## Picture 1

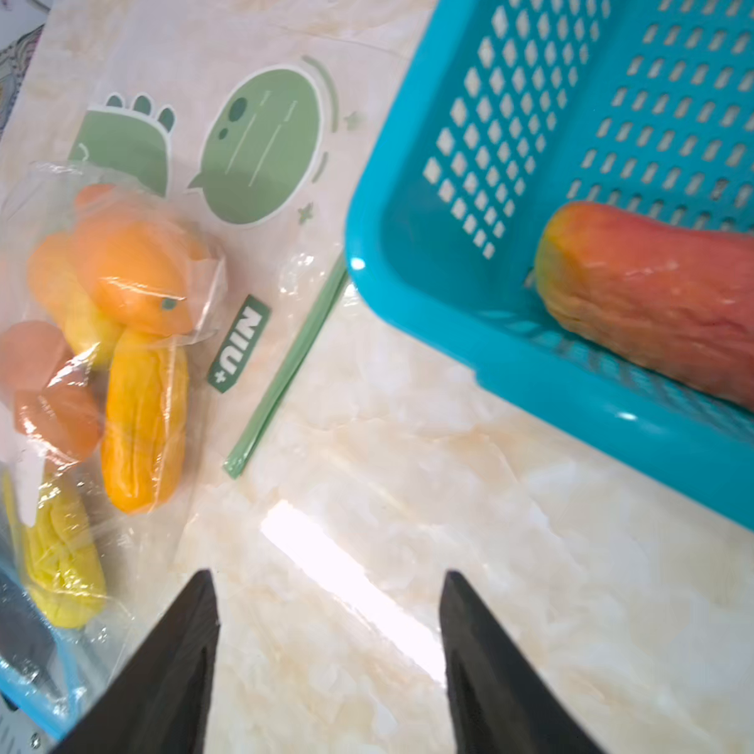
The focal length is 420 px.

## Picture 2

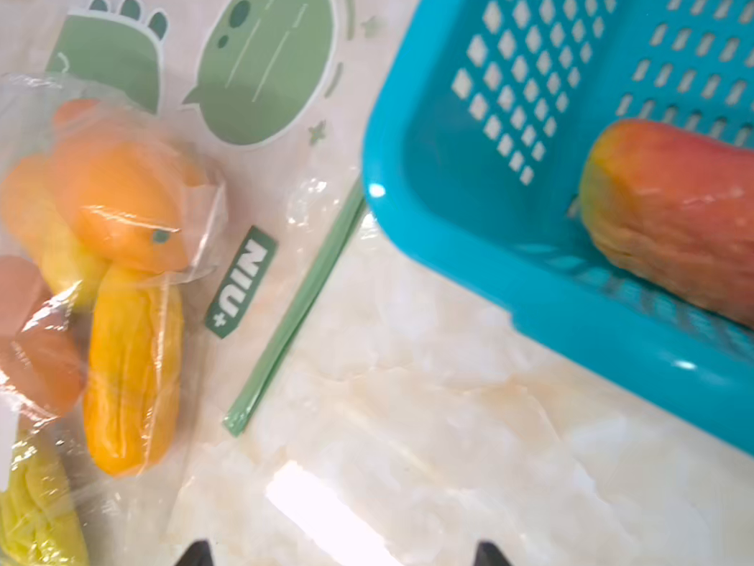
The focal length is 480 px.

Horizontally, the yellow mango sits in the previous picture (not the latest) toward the left.
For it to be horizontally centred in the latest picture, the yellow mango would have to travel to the right.
